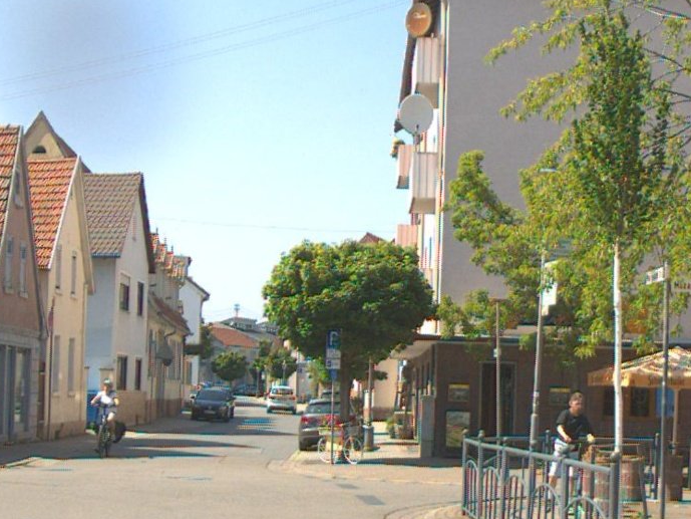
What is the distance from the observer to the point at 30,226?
42.4 metres

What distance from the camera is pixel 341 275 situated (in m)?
37.8

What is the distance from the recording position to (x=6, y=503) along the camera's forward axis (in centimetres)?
2192

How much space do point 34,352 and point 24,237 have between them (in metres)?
3.25

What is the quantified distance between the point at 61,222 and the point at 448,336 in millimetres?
14818

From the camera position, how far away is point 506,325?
39.7 metres

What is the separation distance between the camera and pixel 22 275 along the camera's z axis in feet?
137

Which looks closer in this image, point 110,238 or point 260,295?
point 260,295

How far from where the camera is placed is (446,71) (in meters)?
41.2

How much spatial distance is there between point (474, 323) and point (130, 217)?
2777 centimetres

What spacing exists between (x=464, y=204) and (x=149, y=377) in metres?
29.3

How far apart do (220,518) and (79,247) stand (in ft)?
102

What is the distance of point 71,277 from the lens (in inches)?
1903

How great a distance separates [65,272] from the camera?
4774 cm

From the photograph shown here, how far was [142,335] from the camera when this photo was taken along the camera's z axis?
212 feet

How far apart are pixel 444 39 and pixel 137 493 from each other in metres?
21.0

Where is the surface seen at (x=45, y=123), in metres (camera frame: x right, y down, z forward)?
(-12.48, -5.33, 68.22)

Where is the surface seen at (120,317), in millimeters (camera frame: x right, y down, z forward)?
(-8082, 1995, 58377)

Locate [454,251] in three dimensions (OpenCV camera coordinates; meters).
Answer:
(2.74, -0.18, 40.59)
